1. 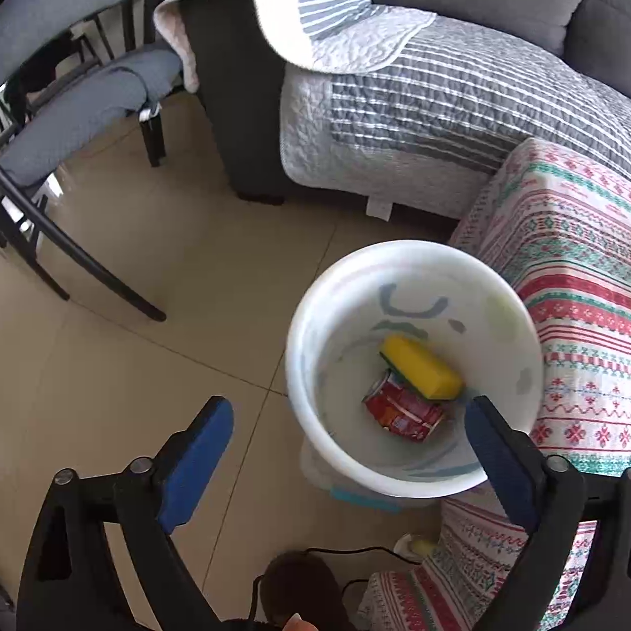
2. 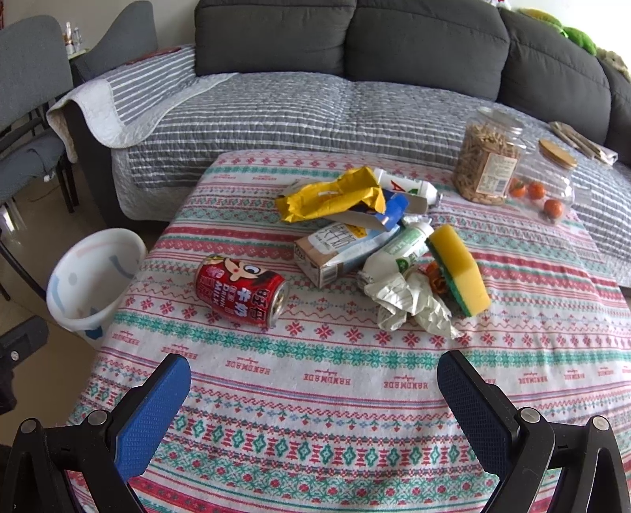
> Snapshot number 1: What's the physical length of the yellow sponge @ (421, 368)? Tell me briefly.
Approximately 110 millimeters.
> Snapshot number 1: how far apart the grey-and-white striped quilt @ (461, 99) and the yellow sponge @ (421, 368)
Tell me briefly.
I get 379 millimeters.
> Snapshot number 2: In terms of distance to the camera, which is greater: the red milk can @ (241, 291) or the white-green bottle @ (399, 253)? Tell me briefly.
The white-green bottle is deeper.
